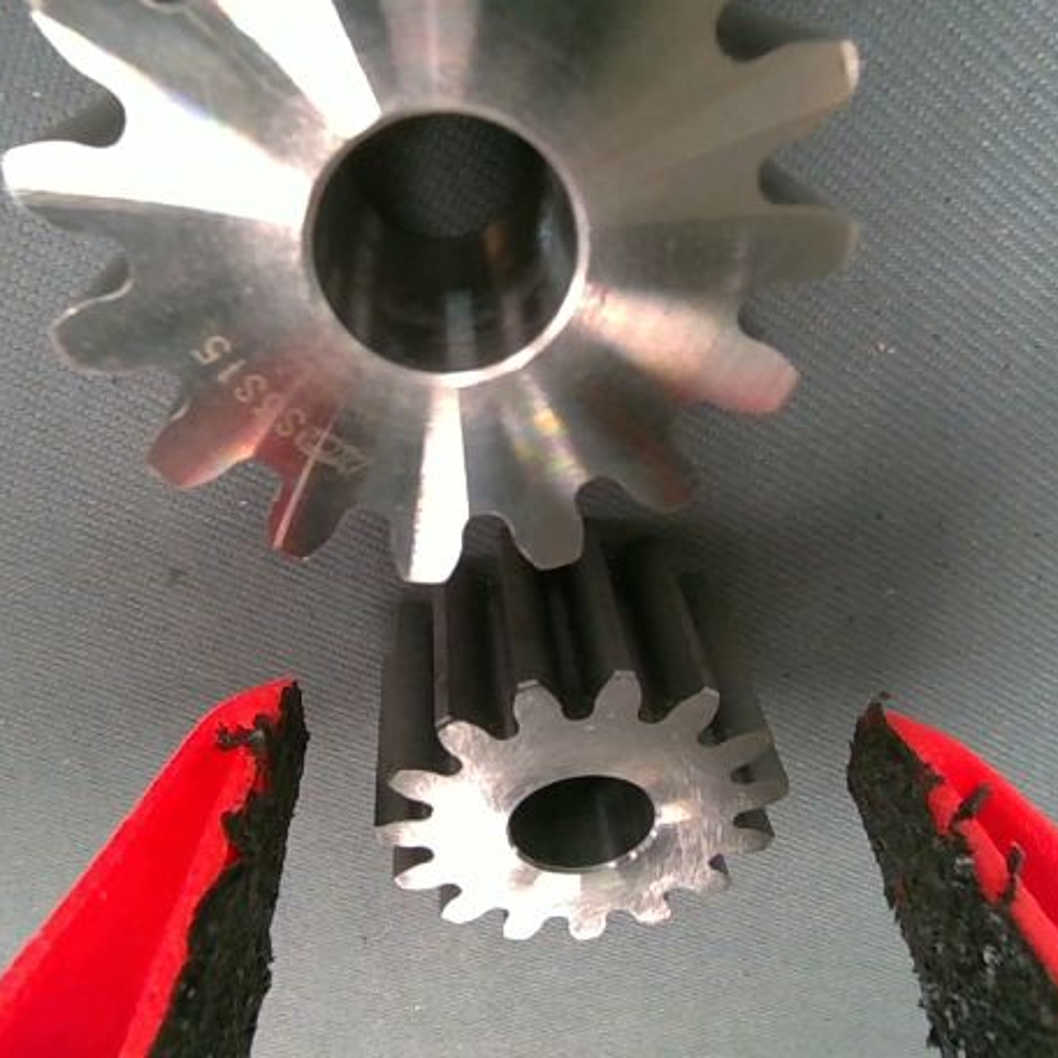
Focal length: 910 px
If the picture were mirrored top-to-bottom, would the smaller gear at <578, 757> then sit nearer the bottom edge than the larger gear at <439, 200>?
No.
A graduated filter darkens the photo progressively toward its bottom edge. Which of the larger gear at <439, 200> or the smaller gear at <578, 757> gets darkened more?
The smaller gear.
